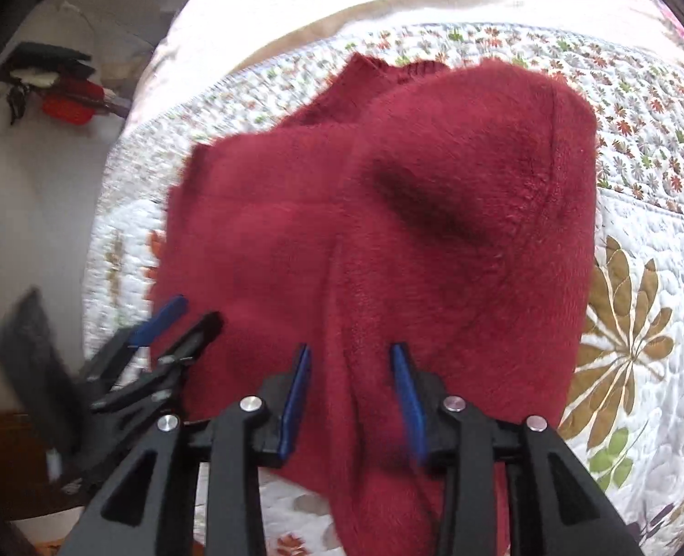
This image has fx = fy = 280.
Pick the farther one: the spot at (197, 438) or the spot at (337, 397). The spot at (337, 397).
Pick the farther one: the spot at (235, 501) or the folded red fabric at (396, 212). The folded red fabric at (396, 212).
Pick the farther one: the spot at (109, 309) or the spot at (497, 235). The spot at (109, 309).
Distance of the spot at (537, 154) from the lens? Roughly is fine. 90 millimeters.
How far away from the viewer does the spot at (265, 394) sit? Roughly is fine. 84 millimeters.
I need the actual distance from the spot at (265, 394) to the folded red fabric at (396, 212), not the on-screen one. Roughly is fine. 92 millimeters.
